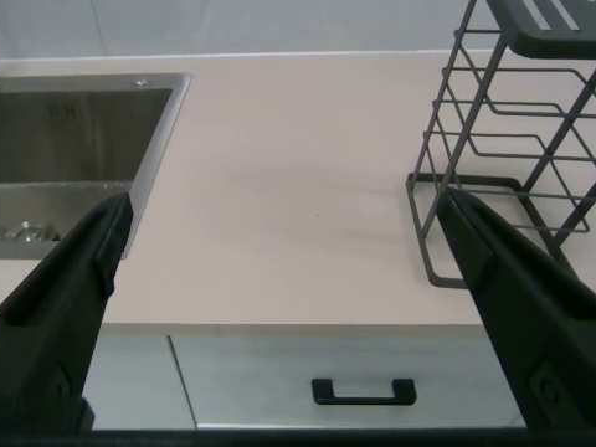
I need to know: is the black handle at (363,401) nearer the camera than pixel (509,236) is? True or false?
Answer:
false
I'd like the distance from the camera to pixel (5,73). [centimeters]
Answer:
66.5 cm
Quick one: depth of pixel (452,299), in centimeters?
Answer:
34.9 cm
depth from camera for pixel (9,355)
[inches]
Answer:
2.6 in
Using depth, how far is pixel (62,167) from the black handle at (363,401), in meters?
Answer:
0.615 m
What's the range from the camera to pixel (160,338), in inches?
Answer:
13.6 in
